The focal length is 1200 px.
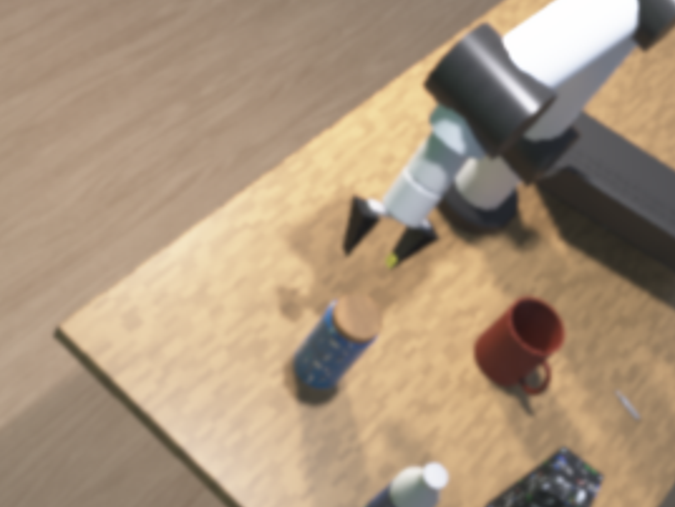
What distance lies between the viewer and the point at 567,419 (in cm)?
170.7

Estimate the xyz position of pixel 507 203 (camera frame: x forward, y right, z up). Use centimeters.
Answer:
(183.4, 26.1, 7.8)

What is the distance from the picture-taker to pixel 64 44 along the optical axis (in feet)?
9.321

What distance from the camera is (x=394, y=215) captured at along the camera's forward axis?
147.2 cm

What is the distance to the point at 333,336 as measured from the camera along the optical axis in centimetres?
147.6

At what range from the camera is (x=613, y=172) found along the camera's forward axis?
1998mm

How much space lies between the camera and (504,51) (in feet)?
4.523

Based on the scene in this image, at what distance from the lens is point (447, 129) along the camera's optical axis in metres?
1.405

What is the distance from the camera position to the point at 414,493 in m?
1.396

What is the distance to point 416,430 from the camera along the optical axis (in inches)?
63.03

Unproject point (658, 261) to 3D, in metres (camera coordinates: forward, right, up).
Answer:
(1.946, 0.531, -0.011)

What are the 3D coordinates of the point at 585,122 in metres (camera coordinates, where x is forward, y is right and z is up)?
(2.037, 0.425, 0.225)
